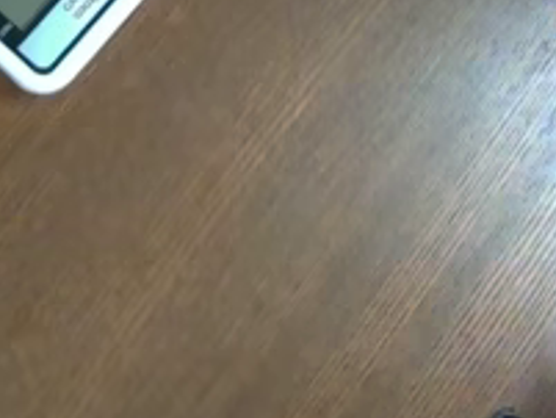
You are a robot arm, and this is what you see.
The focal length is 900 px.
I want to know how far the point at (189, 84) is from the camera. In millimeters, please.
About 326 mm from the camera.
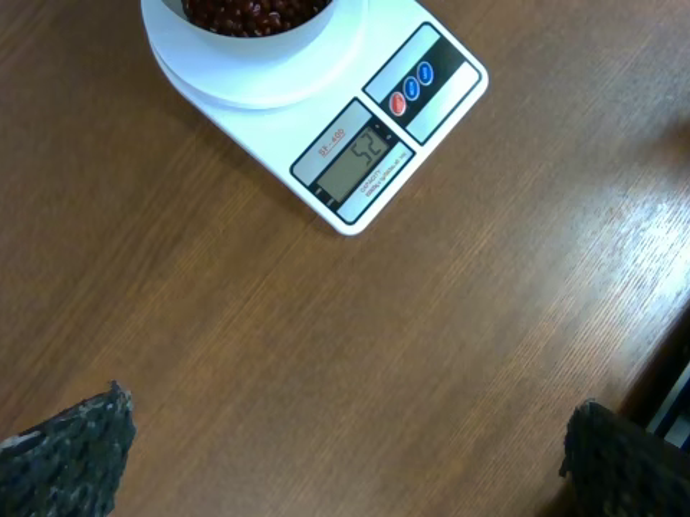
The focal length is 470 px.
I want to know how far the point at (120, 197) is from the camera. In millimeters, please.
About 322 mm from the camera.
